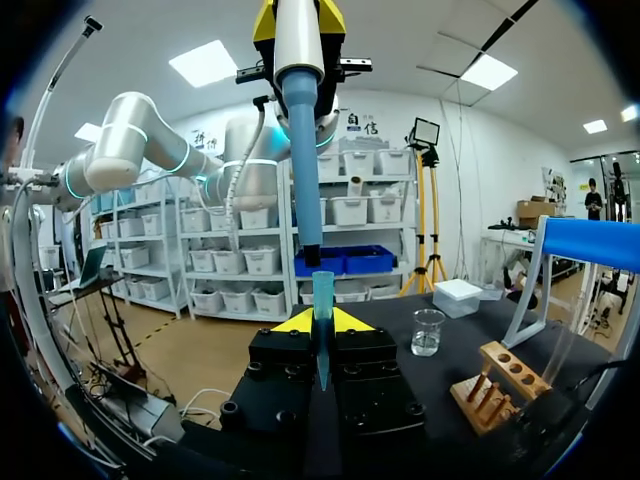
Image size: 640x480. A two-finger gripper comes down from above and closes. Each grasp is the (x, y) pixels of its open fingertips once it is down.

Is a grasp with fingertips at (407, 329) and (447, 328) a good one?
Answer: Yes

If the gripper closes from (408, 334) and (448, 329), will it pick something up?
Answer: Yes

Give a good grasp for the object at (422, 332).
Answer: [[406, 327], [448, 330]]

